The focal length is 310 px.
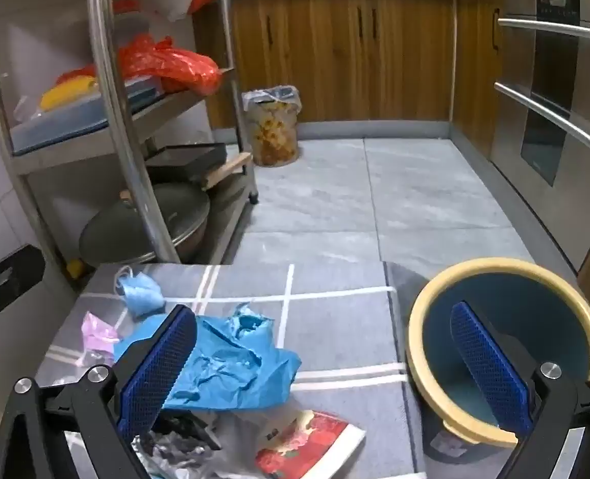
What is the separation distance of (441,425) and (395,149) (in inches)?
48.85

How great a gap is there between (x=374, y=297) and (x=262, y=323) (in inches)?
6.38

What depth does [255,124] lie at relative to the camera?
3.869ft

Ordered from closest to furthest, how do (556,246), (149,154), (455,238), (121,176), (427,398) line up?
(427,398) → (556,246) → (455,238) → (121,176) → (149,154)

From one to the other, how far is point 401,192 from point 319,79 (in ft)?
2.208

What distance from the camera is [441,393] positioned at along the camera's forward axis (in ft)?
0.805

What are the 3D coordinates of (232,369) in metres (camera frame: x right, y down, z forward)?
(-0.047, 0.095, 0.214)

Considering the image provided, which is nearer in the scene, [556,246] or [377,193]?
[556,246]

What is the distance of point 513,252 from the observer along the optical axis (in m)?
0.720

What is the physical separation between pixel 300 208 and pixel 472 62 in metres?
0.893

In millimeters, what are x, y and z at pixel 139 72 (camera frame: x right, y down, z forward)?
(-278, -279, 439)

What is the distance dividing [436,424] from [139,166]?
50.4 centimetres

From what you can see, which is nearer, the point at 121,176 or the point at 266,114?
the point at 121,176

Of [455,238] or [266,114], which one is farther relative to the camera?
[266,114]

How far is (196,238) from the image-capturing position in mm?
624

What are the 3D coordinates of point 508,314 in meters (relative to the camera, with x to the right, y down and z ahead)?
(0.311, 0.119, 0.377)

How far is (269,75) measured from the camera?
1304 millimetres

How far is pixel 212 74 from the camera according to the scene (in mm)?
579

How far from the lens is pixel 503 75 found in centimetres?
72.4

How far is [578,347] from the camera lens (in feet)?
0.842

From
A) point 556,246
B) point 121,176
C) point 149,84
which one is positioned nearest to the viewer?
point 149,84

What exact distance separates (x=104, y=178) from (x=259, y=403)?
2.794ft

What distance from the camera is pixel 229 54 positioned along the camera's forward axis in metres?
0.765
